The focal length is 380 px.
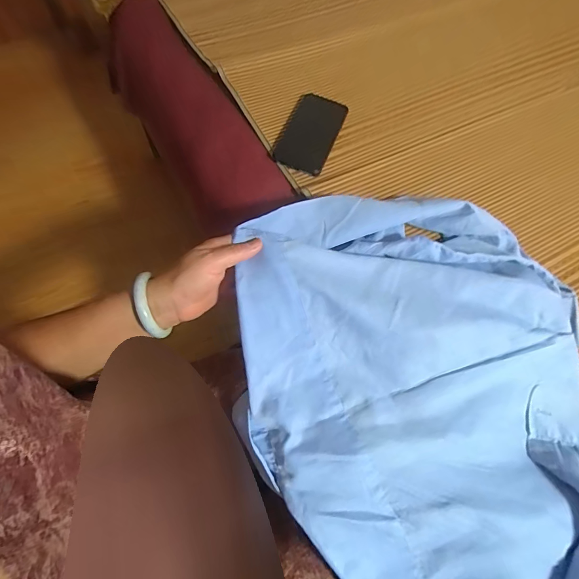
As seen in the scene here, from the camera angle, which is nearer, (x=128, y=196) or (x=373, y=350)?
(x=373, y=350)

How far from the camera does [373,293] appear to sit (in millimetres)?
436

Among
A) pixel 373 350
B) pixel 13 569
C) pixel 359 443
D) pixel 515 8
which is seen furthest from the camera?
pixel 515 8

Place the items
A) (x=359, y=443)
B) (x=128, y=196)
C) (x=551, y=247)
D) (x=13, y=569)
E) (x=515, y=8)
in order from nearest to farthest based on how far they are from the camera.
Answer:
1. (x=13, y=569)
2. (x=359, y=443)
3. (x=551, y=247)
4. (x=515, y=8)
5. (x=128, y=196)

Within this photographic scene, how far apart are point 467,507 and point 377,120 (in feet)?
1.89

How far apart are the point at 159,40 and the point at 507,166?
0.67m

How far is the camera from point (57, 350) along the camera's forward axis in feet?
1.29

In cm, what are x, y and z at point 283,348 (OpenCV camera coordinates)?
(-0.6, 6.6, 42.3)

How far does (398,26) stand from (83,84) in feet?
3.37

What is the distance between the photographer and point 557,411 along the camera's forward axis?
1.449 ft

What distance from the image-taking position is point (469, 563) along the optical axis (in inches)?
14.43

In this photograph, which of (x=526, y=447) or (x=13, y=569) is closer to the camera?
(x=13, y=569)

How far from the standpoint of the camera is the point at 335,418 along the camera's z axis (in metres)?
0.41

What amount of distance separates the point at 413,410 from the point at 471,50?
73.1 cm

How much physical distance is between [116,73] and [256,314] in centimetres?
72.6

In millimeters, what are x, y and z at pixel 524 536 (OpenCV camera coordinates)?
(230, 243, 371)

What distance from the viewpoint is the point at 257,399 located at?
0.41m

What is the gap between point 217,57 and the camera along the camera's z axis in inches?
26.44

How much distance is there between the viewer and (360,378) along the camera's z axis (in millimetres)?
433

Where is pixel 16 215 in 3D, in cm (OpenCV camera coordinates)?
(-74.5, -20.1, 103.3)

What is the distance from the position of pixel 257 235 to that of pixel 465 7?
75.7 cm

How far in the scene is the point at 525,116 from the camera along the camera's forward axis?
68.6 cm

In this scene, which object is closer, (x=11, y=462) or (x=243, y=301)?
(x=11, y=462)
